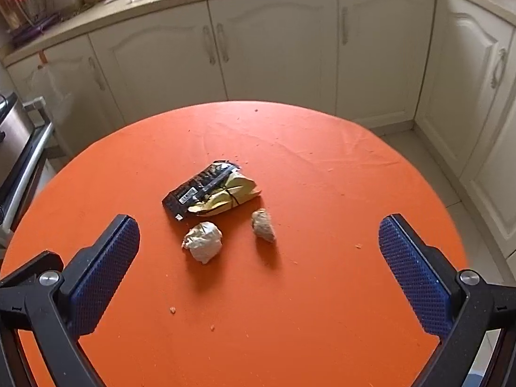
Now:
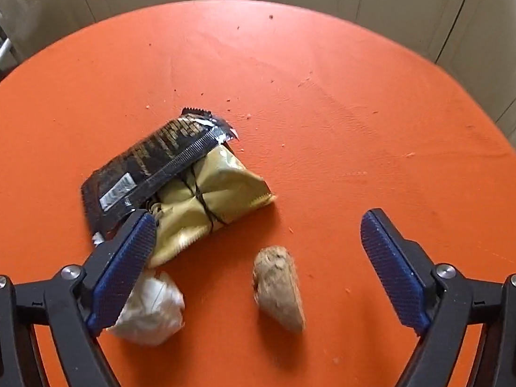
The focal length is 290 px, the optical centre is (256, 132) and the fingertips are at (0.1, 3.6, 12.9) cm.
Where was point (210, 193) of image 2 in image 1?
[231, 188]
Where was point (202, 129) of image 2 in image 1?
[225, 166]
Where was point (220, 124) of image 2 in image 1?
[234, 164]
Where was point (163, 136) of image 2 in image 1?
[208, 171]
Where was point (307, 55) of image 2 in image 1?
[275, 129]
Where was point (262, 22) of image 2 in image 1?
[251, 114]
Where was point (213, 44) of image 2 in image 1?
[225, 128]
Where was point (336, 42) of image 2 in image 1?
[292, 120]
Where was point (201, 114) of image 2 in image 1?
[224, 162]
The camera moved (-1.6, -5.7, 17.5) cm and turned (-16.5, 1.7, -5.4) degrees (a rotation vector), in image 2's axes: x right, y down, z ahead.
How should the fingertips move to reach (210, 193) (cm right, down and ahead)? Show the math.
In image 1: (231, 188)
Lens distortion: small
Corrected for the turn = (231, 188) rotated by (16.5, -1.7, 5.4) degrees = (221, 101)
Disparity in y = 101 − 193 = -92 px
Pixels from centre = 101 − 132 = -31 px
Depth = (focal length × move down − pixels from centre × move ahead) ÷ disparity = (290 × (-5.7) − (-31) × 17.5) ÷ (-92) = (-1653 − (-542.5)) ÷ (-92) = -1110.5 ÷ (-92) = 12.1 cm
Right of the camera = (x − centre x) × depth ÷ focal length = (210 − 256) × 12.1 ÷ 290 = -1.9 cm
Down from the camera = (y − centre y) × depth ÷ focal length = (193 − 132) × 12.1 ÷ 290 = 2.5 cm
Offset = (right, down, depth) − fingertips = (-1.9, 2.5, 12.1) − (0.1, 3.6, 12.9) = (-2.0, -1.1, -0.8) cm
Between the fingers? maybe
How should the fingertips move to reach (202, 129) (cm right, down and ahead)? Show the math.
In image 1: (225, 166)
Lens distortion: small
Corrected for the turn = (225, 166) rotated by (16.5, -1.7, 5.4) degrees = (217, 78)
Disparity in y = 78 − 129 = -51 px
Pixels from centre = 78 − 132 = -54 px
Depth = (focal length × move down − pixels from centre × move ahead) ÷ disparity = (290 × (-5.7) − (-54) × 17.5) ÷ (-51) = (-1653 − (-945)) ÷ (-51) = -708 ÷ (-51) = 13.9 cm
Right of the camera = (x − centre x) × depth ÷ focal length = (202 − 256) × 13.9 ÷ 290 = -2.6 cm
Down from the camera = (y − centre y) × depth ÷ focal length = (129 − 132) × 13.9 ÷ 290 = -0.1 cm
Offset = (right, down, depth) − fingertips = (-2.6, -0.1, 13.9) − (0.1, 3.6, 12.9) = (-2.7, -3.7, 1.0) cm
Between the fingers? no
